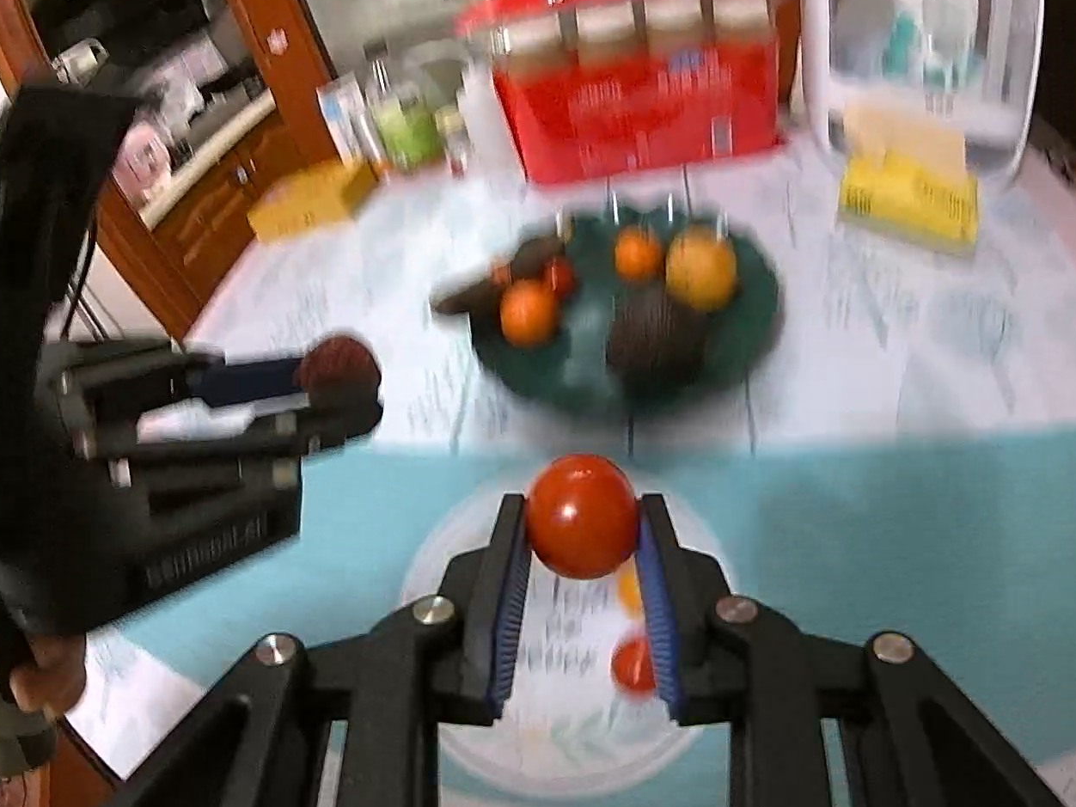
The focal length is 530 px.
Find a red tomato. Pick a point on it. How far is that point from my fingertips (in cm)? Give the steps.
Where the fingertips would meet: pixel (586, 516), depth ~ 12.9 cm
Red tomato: pixel (581, 504), depth ~ 10.9 cm
Forward = object depth - fingertip depth = 10.9 - 12.9 = -2.0 cm
Right of the fingertips ~ -0.1 cm
Down from the fingertips ~ -0.9 cm
Straight-line distance = sqrt(forward**2 + right**2 + down**2) = sqrt((-2.0)**2 + (-0.1)**2 + (-0.9)**2) = 2.2 cm
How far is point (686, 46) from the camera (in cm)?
41.9
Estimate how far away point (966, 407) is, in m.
0.297
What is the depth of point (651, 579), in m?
0.100
